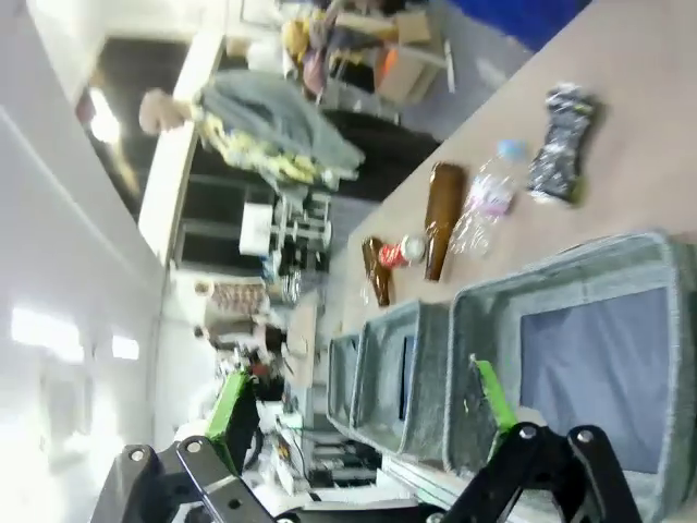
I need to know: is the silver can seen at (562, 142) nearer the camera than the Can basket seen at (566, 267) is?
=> no
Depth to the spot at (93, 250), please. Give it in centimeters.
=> 298.7cm
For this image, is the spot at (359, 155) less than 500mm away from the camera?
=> no
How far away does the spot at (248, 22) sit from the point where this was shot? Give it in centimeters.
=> 509.1cm
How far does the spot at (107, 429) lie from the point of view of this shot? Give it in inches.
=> 125.4in
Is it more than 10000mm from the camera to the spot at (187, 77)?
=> no
